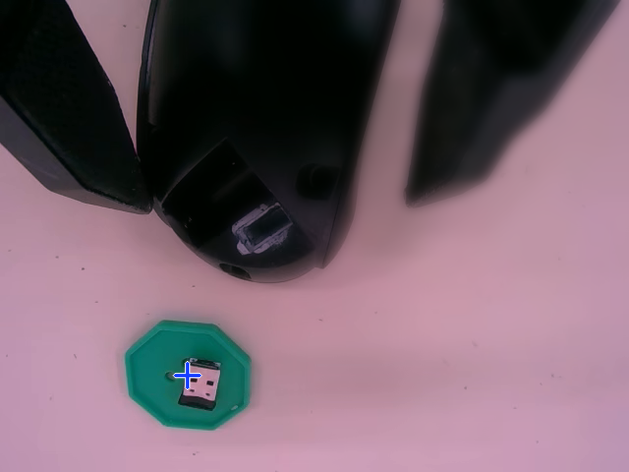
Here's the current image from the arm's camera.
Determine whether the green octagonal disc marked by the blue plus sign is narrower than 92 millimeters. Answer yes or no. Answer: Yes.
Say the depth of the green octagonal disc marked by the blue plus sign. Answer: Maybe 136 millimeters.
